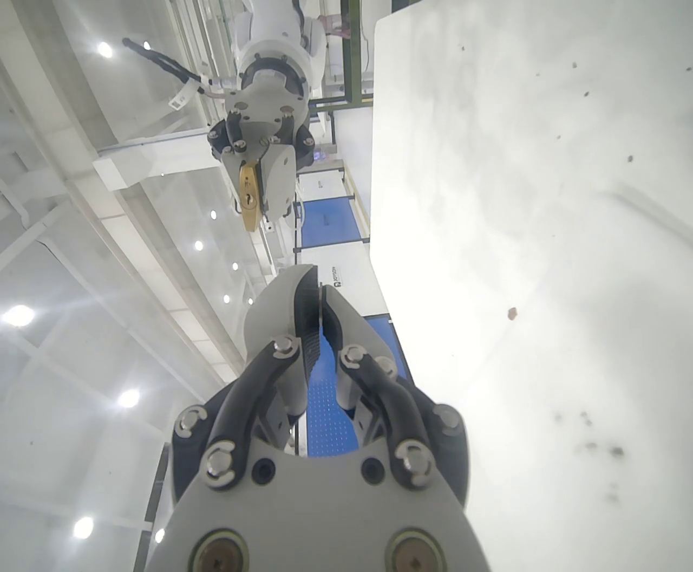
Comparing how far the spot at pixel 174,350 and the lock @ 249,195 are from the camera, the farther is the spot at pixel 174,350.
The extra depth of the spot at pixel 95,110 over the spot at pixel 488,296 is 285.4 centimeters.
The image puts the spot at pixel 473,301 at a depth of 29.1 centimeters.
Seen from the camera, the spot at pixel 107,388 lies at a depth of 301.2 centimeters.
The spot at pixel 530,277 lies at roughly 20.3 centimeters from the camera.
